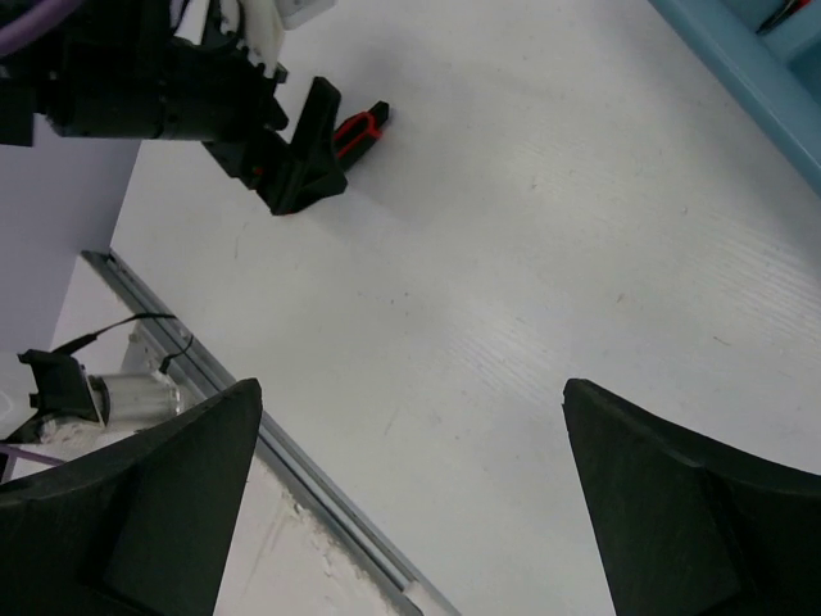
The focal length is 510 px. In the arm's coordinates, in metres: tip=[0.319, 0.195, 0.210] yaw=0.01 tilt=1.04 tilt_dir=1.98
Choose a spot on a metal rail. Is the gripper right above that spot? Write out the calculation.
Metal rail: pixel (322, 502)
Going straight down, the gripper lands at: (597, 367)
Gap right in the image ≈ -0.251 m
Gap up in the image ≈ -0.125 m
Image right, in the arm's axes = (cos(yaw), sin(yaw)) = (cos(0.01), sin(0.01)) = (1.000, 0.010)
Image up, in the arm's axes = (-sin(yaw), cos(yaw)) = (-0.010, 1.000)
Move = gap right × image right + gap up × image up = -0.251 × (1.000, 0.010) + (-0.125) × (-0.010, 1.000) = (-0.250, -0.128) m
Target = tip + move = (0.319, 0.195) + (-0.250, -0.128) = (0.069, 0.067) m
Distance to move = √((-0.250)² + (-0.128)²) = 0.281 m
Lined up (within 0.02 m)? 0.281 ≥ 0.02, so no
